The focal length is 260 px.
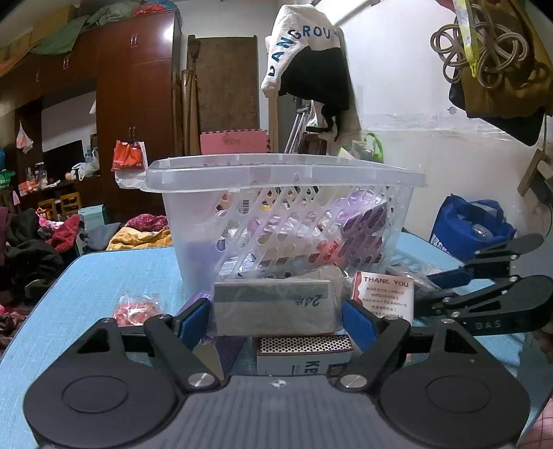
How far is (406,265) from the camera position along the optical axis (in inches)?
12.62

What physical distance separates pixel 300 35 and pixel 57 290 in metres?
1.397

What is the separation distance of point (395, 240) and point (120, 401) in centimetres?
29.4

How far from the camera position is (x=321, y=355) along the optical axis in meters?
0.133

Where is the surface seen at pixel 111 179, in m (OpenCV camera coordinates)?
(-1.554, -0.627, 2.013)

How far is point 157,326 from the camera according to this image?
8.9 cm

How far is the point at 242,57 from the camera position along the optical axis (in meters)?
2.306

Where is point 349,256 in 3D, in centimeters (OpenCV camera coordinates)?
(7.3, 1.0, 25.2)

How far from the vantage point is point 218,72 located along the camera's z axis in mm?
2318

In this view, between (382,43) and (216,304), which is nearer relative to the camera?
(216,304)

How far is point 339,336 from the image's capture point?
0.140m

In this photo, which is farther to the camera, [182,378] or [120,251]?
[120,251]

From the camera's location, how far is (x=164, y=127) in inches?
78.34

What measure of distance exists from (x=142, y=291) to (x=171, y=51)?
246.3cm

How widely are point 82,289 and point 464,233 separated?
781 millimetres

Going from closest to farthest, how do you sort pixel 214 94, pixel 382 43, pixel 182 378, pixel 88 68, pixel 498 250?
pixel 182 378, pixel 498 250, pixel 382 43, pixel 88 68, pixel 214 94

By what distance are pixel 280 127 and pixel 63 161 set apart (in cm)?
248.3

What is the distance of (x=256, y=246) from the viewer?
0.201 m

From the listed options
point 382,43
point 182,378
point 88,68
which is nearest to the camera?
point 182,378

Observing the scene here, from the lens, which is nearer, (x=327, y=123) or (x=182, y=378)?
(x=182, y=378)

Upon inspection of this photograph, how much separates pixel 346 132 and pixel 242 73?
72.18 inches

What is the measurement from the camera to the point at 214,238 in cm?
18.4

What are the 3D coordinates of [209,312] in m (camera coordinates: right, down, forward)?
(-0.036, 0.036, 0.131)
